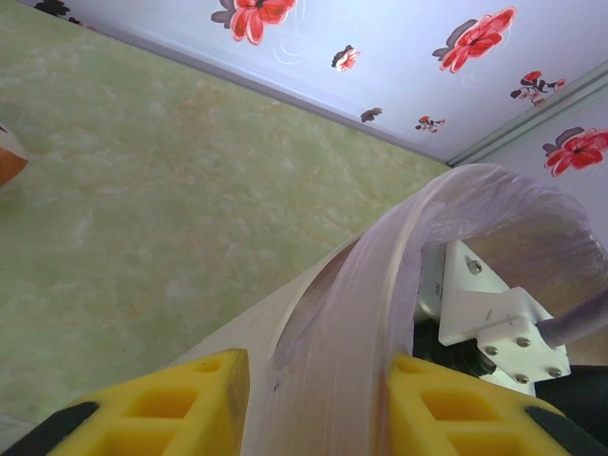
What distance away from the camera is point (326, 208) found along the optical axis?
21.31 inches

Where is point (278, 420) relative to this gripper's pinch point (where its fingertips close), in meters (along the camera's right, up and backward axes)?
(-0.008, -0.025, -0.011)

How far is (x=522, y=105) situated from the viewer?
2.397 feet

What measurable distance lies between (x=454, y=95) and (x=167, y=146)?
1.696 feet

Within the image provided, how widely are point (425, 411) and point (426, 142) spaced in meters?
0.801

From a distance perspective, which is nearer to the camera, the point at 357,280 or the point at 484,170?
the point at 357,280

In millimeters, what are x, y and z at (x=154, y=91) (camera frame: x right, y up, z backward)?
(-180, 163, -445)

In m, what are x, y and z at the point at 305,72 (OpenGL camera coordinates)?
(0.002, 0.237, -0.570)

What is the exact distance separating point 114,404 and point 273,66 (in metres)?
0.553

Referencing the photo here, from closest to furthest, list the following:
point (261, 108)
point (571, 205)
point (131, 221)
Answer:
point (571, 205)
point (131, 221)
point (261, 108)

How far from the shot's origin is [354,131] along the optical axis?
0.671 m

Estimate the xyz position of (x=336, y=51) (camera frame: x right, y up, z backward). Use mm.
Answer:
(48, 257, -543)

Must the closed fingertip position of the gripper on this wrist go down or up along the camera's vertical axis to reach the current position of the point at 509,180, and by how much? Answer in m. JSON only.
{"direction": "up", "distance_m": 0.051}

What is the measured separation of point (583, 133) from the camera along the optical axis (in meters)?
0.696

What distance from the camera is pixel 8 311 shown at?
0.280 meters

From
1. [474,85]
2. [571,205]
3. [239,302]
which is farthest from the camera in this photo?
[474,85]

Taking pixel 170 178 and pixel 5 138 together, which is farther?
pixel 170 178

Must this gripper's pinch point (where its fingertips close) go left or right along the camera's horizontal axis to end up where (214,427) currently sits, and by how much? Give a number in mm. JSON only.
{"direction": "left", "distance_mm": 17}

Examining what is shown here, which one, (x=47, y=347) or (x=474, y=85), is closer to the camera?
(x=47, y=347)

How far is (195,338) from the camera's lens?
1.163 feet

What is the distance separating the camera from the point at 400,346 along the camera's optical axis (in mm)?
90

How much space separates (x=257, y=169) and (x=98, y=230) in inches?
8.38

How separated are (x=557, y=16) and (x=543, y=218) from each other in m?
0.542

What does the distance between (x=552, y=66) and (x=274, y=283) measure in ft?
2.035

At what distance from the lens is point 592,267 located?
0.695 feet

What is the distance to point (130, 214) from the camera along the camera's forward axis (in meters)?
0.367

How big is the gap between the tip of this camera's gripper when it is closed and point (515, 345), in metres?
0.064
